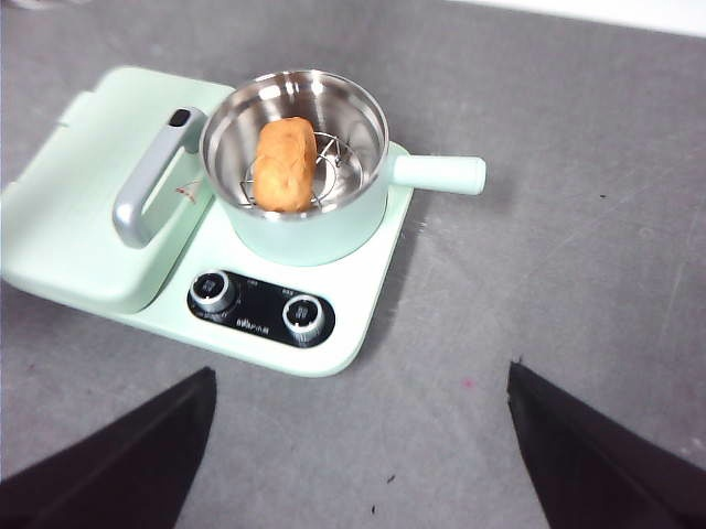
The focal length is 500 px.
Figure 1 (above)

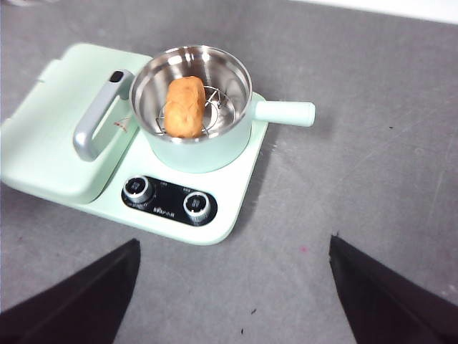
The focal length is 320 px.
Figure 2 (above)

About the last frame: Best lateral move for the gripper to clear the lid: right.
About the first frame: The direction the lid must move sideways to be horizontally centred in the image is right.
